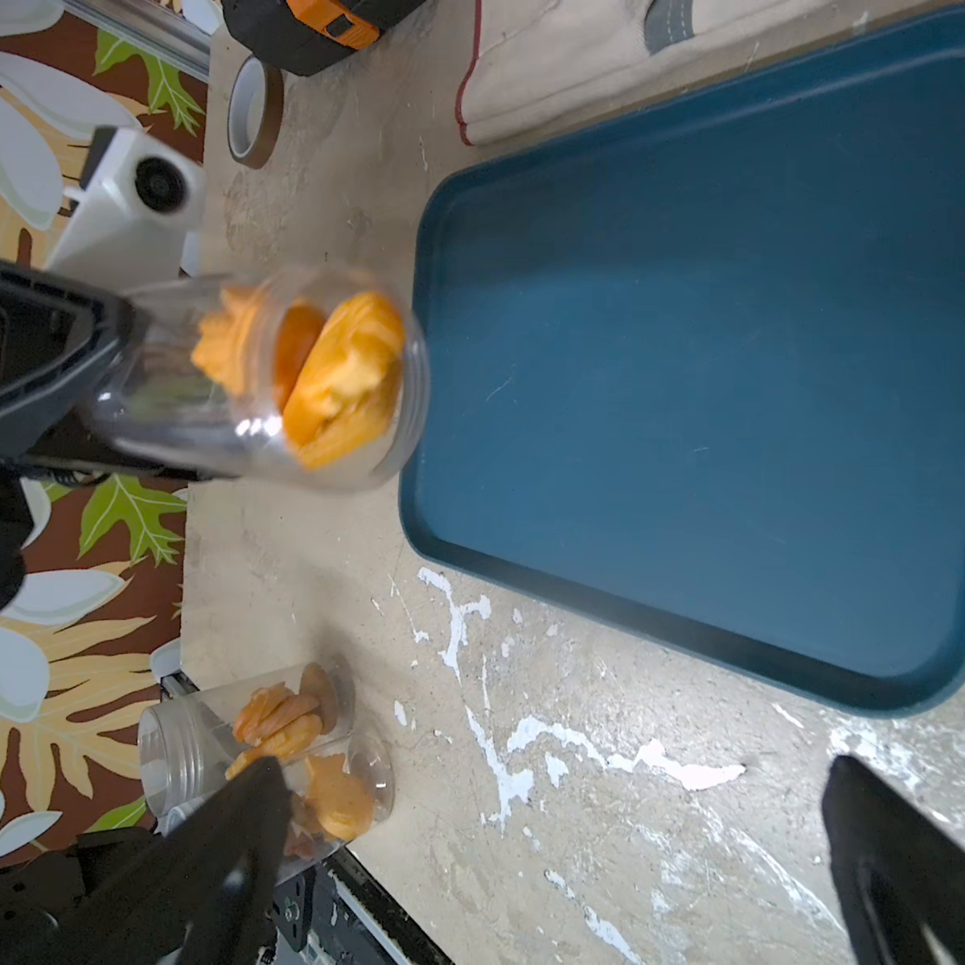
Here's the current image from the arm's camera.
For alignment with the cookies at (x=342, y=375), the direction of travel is left.
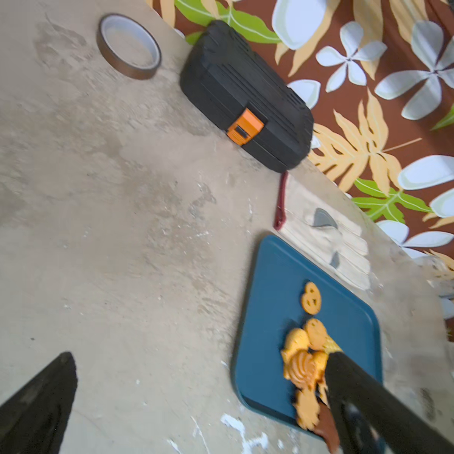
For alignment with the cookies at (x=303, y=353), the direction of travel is right.
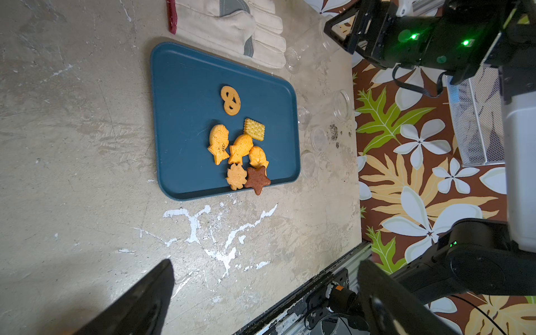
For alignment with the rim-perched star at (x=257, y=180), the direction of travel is left.
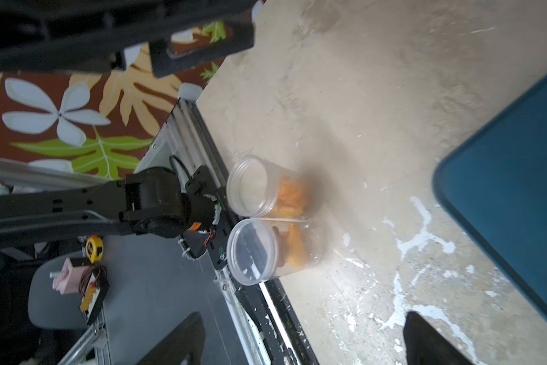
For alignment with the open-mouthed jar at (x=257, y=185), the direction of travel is left.
